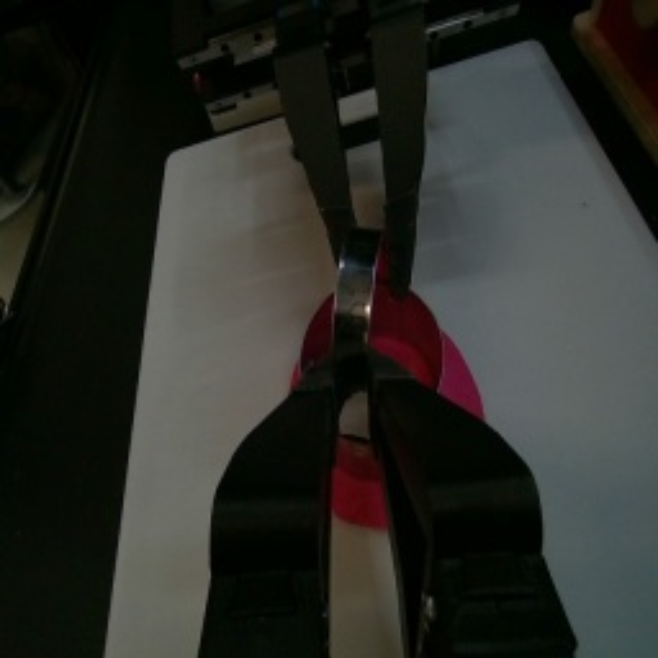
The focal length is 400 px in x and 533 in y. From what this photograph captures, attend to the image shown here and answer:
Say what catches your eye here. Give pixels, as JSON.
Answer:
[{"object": "dough", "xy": [443, 386]}, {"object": "cutter", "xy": [358, 278]}]

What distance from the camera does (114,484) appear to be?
20.1cm

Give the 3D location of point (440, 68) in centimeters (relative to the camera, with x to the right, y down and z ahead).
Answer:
(8.1, -14.1, 28.9)

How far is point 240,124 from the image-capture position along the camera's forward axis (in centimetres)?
30.3

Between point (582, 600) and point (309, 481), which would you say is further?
point (582, 600)

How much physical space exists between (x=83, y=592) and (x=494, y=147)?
0.28 meters

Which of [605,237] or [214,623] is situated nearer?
[214,623]

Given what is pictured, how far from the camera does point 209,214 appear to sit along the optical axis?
0.877 feet

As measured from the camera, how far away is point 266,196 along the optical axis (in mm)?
265

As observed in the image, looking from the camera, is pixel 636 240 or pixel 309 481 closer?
pixel 309 481

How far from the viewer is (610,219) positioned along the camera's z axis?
211mm

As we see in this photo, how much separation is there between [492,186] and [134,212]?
23.8 cm

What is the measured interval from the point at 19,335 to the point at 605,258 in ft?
1.12

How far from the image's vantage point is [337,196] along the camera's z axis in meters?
0.18

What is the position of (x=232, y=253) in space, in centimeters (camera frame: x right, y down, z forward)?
(-6.0, -3.5, 25.0)

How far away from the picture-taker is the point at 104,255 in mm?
270

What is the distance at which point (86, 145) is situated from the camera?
32.6cm

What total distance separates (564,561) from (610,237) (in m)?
0.13
